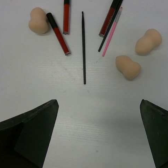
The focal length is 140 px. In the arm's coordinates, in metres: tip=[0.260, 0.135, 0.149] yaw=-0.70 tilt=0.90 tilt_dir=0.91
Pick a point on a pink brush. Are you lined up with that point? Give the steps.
Pink brush: pixel (112, 31)
Going straight down, the gripper lands at: (102, 96)
Offset right in the image ≈ 0.023 m
Offset up in the image ≈ 0.141 m
Image right, in the arm's axes = (cos(yaw), sin(yaw)) = (cos(-0.70), sin(-0.70)) = (0.765, -0.644)
Image up, in the arm's axes = (-sin(yaw), cos(yaw)) = (0.644, 0.765)
Move = offset right · image right + offset up · image up = 0.023 · (0.765, -0.644) + 0.141 · (0.644, 0.765) = (0.108, 0.093) m
New position = tip + move = (0.260, 0.135) + (0.108, 0.093) = (0.368, 0.228) m
Length of the move = √(0.108² + 0.093²) = 0.143 m
Lined up (within 0.02 m)? 0.143 ≥ 0.02, so no
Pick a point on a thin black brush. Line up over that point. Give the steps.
Thin black brush: pixel (83, 47)
Going straight down, the gripper lands at: (102, 96)
Offset right in the image ≈ -0.041 m
Offset up in the image ≈ 0.108 m
Image right, in the arm's axes = (cos(yaw), sin(yaw)) = (cos(-0.70), sin(-0.70)) = (0.765, -0.644)
Image up, in the arm's axes = (-sin(yaw), cos(yaw)) = (0.644, 0.765)
Move = offset right · image right + offset up · image up = -0.041 · (0.765, -0.644) + 0.108 · (0.644, 0.765) = (0.038, 0.109) m
New position = tip + move = (0.260, 0.135) + (0.038, 0.109) = (0.298, 0.244) m
Length of the move = √(0.038² + 0.109²) = 0.115 m
Already lined up (within 0.02 m)? 0.115 ≥ 0.02, so no
